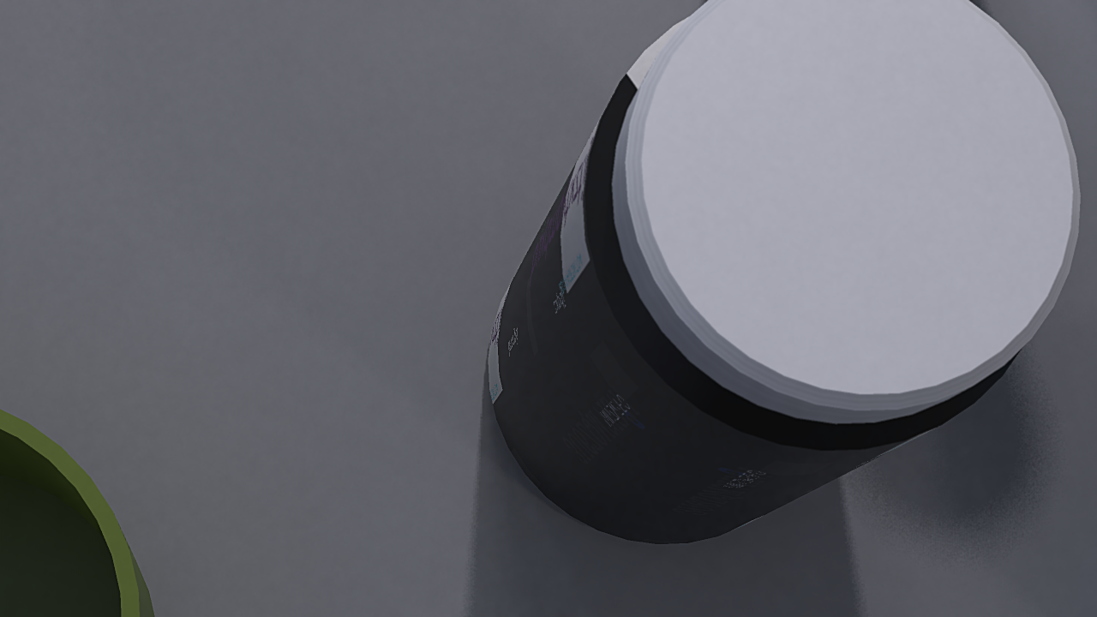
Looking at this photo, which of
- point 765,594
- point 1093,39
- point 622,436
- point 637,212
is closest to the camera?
point 637,212

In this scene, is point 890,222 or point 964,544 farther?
point 964,544

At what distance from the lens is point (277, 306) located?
1.437 feet

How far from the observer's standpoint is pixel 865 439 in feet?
1.02

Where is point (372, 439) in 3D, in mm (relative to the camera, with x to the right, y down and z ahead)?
(-37, 28, 435)

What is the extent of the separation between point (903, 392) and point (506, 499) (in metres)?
0.16

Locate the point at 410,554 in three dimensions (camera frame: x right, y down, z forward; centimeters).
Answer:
(-2.9, 5.1, 43.1)

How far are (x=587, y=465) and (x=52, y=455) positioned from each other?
9.9 cm

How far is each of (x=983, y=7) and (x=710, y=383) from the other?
0.20 m

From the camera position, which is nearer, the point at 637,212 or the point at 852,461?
the point at 637,212

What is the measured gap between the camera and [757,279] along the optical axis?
0.964 feet

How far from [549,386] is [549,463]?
39mm

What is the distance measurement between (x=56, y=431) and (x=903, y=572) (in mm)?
183

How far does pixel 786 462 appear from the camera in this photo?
32.3 centimetres

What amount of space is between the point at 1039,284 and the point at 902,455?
15.5cm

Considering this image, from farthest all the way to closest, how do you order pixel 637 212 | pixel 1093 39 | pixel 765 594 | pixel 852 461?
pixel 1093 39
pixel 765 594
pixel 852 461
pixel 637 212

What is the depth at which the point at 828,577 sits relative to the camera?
44.2cm

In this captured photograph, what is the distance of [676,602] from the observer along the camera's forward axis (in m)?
0.44

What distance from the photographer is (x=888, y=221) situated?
29.9 cm

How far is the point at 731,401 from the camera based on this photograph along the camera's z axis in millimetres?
307

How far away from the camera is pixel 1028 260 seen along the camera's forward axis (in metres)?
0.30

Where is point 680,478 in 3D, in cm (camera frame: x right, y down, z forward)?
(2.3, 2.9, 35.5)
